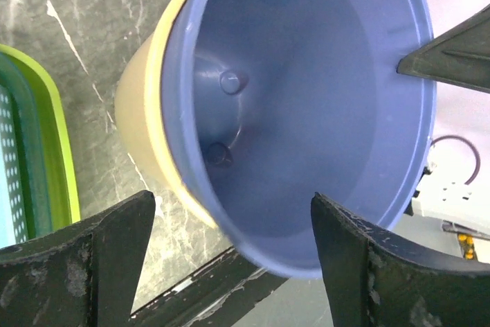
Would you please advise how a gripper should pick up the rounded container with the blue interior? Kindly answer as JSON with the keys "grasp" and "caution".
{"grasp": "Place one finger inside and one outside the rim, then close gently on the wall.", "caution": "Lift slowly and keep it level so that it doesn't tip or slip."}
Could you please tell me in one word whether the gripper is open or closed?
Open
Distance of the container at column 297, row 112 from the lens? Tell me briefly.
The distance from the camera to the container at column 297, row 112 is 33.6 cm.
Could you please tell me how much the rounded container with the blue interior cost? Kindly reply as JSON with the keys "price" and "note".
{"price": null, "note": "The price can't be determined from this photo."}
